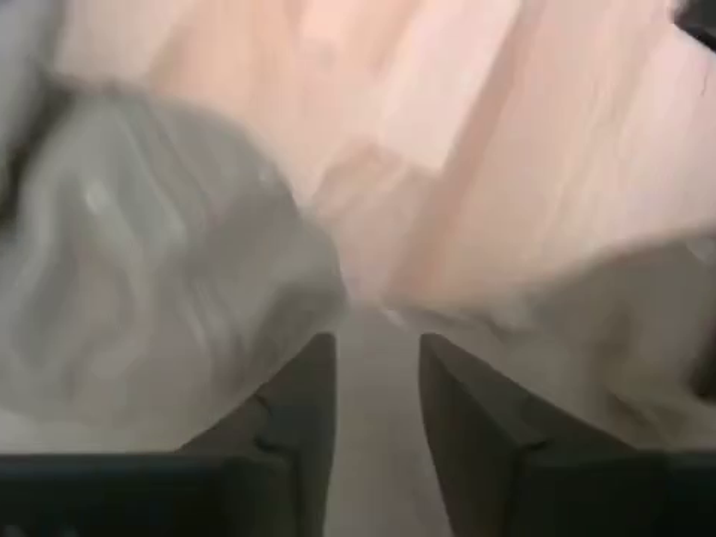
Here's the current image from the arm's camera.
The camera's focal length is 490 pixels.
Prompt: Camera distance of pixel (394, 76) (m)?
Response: 0.231 meters

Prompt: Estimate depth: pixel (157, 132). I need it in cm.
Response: 17.2 centimeters

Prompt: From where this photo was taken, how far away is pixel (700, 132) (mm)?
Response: 255 millimeters

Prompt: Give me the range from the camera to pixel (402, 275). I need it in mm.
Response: 211 millimeters

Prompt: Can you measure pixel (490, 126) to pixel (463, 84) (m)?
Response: 0.025 meters

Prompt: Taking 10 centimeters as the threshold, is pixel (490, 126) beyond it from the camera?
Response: yes

